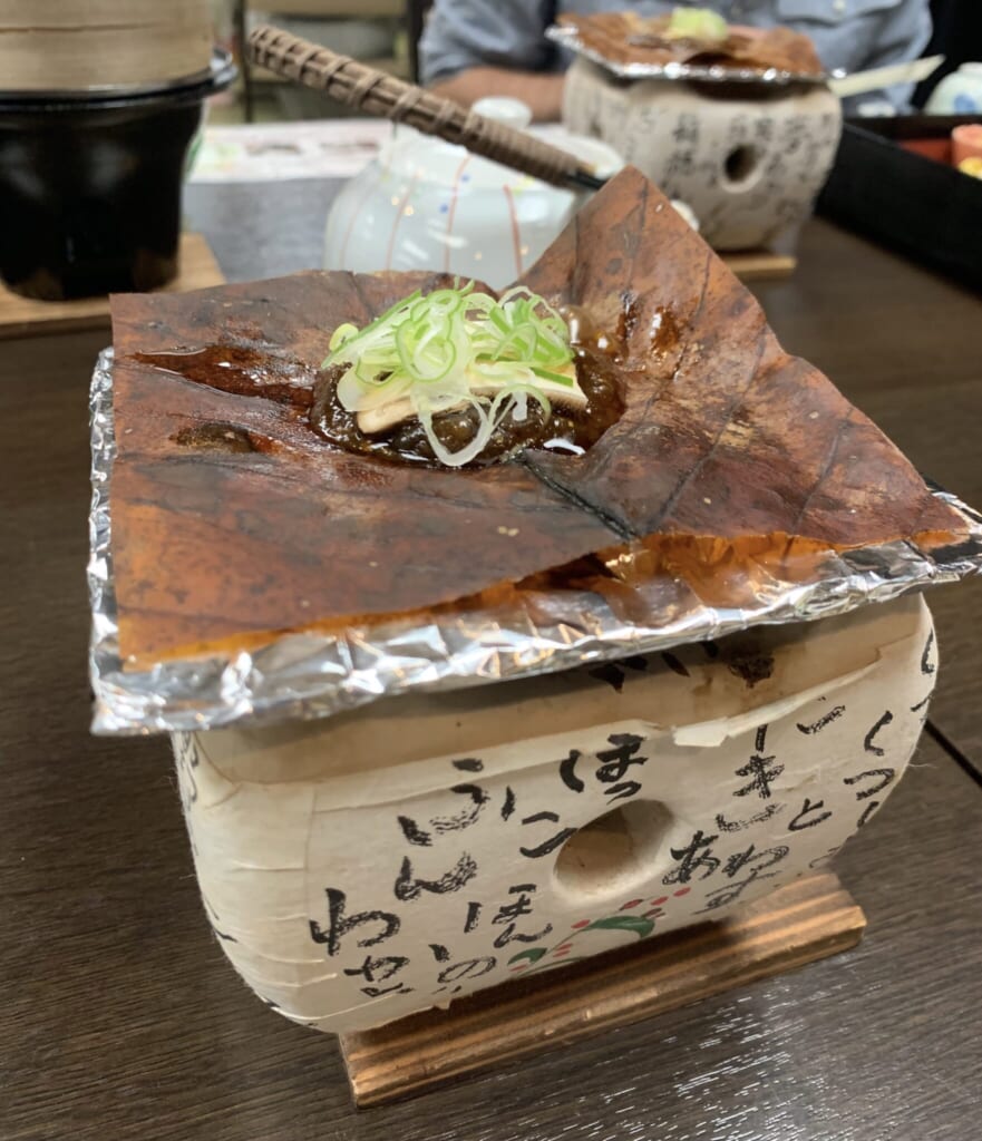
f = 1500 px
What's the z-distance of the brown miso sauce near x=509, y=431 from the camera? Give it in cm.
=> Looks like 34.1 cm.
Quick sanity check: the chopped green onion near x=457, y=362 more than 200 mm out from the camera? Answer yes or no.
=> yes
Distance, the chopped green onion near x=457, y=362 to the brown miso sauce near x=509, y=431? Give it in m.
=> They're about 0.020 m apart.
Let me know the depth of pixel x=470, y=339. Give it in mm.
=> Around 348 mm.
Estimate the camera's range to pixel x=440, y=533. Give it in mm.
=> The depth is 303 mm.
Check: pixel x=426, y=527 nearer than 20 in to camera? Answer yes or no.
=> yes
